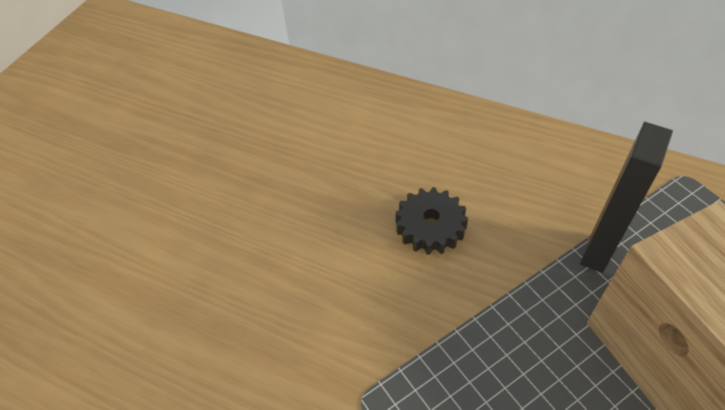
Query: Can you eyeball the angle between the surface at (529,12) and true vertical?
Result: 0 degrees.
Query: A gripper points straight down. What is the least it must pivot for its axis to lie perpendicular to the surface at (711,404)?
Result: 90 degrees.
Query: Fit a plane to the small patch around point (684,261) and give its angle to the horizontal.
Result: 0 degrees.
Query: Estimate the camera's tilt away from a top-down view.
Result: 37 degrees.
